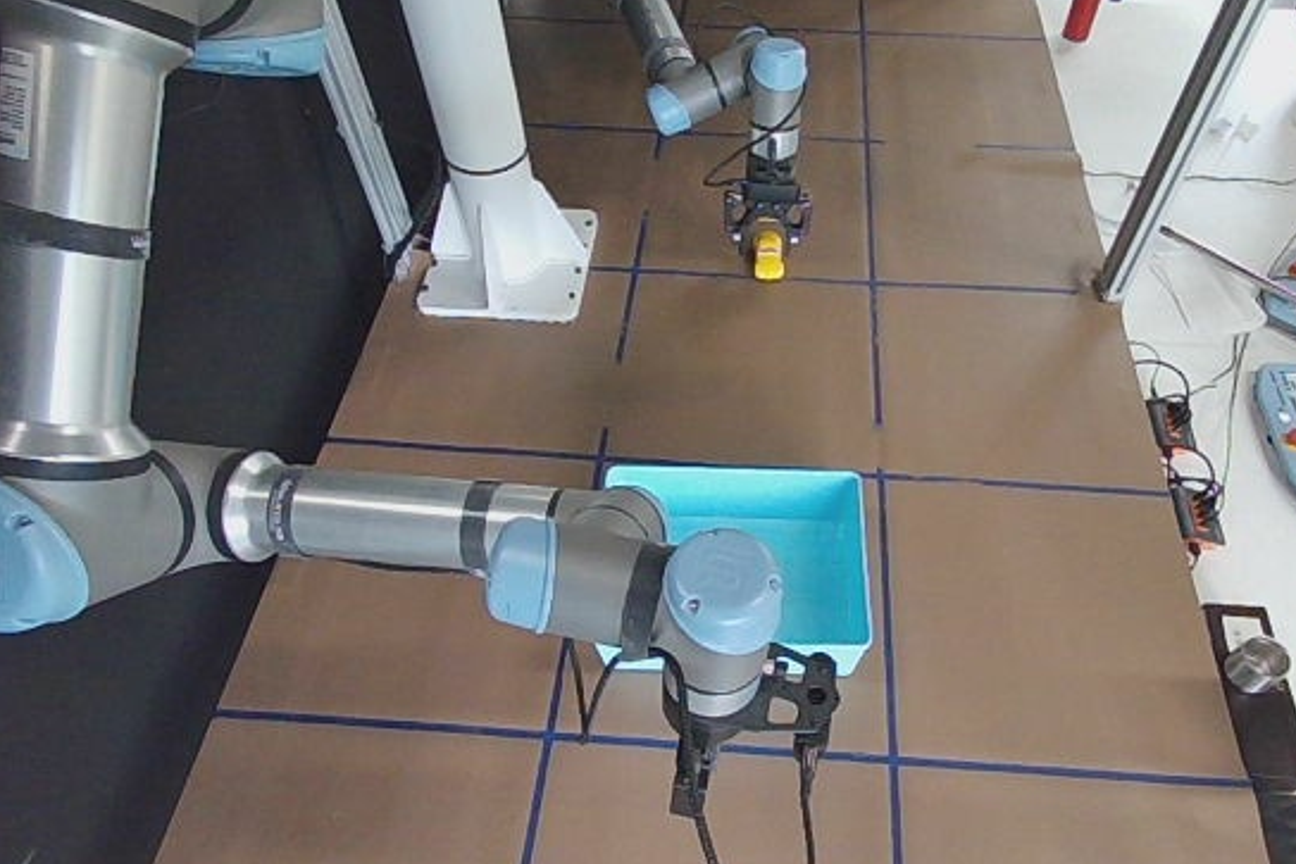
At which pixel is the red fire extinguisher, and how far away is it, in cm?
(1080, 22), 208.9 cm
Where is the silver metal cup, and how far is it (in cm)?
(1251, 665), 108.3 cm
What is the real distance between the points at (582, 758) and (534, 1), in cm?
174.6
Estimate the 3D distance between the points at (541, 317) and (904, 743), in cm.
85.3
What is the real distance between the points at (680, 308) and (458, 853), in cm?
87.0
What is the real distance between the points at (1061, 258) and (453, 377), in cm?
102.9
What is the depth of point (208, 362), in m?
1.113
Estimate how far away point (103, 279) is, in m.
0.580
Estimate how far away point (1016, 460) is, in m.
1.256
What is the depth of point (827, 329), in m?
1.403
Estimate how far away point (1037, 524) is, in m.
1.193
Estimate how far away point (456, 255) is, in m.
1.467
